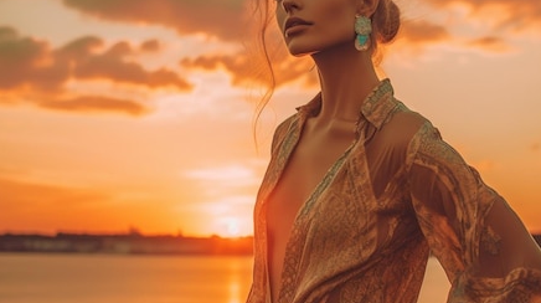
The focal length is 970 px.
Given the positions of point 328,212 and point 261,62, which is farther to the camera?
point 261,62

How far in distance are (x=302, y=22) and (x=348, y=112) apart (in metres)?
0.23

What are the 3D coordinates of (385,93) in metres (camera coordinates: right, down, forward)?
(0.26, -0.13, 2.16)

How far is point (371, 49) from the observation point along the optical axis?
2.24m

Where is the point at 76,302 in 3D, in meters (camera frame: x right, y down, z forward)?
(-15.24, 11.84, 77.25)

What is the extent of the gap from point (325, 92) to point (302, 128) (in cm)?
14

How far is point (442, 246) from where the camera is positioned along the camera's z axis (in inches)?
77.3

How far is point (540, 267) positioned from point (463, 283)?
0.50 feet

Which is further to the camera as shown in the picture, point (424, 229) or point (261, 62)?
point (261, 62)

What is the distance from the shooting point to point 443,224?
197cm

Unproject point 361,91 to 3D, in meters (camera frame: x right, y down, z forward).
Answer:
(0.21, -0.14, 2.20)

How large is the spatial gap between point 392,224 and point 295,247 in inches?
8.4

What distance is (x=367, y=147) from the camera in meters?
2.08

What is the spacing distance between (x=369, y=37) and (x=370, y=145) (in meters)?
0.28

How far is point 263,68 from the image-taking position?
2.48m

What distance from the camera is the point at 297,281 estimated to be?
2064 millimetres

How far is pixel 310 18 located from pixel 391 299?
637 mm

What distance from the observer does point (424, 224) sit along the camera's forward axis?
198cm

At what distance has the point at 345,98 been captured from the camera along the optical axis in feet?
7.31

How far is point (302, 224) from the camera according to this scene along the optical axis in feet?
6.77

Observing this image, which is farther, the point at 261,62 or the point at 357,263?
the point at 261,62
